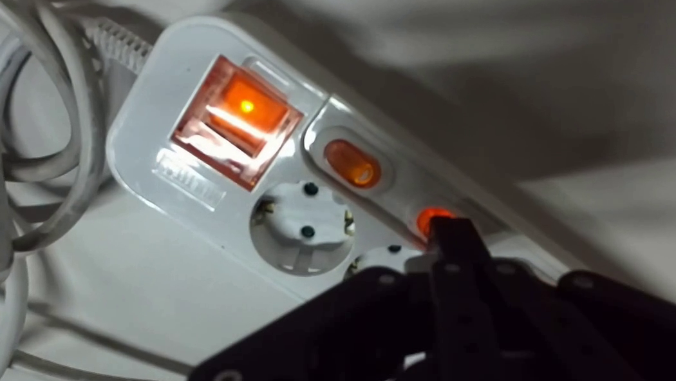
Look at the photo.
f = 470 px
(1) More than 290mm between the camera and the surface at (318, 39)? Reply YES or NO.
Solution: NO
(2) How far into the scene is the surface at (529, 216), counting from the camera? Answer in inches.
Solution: The distance from the camera to the surface at (529, 216) is 8.1in.
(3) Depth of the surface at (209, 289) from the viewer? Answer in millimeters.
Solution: The estimated depth of the surface at (209, 289) from the camera is 237mm.
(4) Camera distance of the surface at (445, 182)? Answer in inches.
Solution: Looking through the camera, the surface at (445, 182) is about 6.6in away.
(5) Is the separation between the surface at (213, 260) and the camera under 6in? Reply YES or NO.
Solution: NO
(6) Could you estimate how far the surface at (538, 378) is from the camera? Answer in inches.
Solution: Seen from the camera, the surface at (538, 378) lies at a depth of 3.5in.
